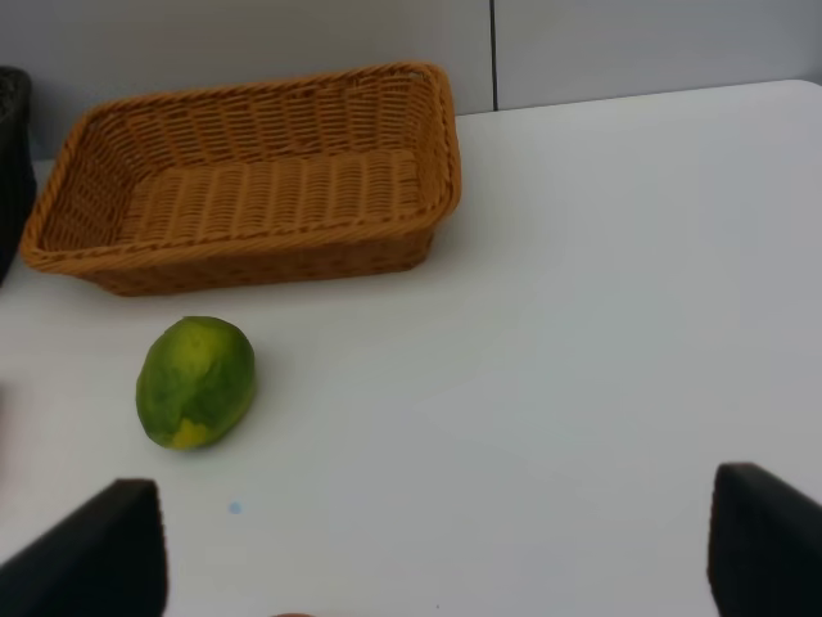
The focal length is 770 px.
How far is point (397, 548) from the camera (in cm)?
40.7
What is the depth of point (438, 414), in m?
0.461
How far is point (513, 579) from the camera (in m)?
0.388
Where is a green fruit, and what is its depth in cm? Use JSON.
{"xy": [195, 382], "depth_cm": 43.3}
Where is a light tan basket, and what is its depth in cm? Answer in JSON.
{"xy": [324, 176], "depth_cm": 62.0}
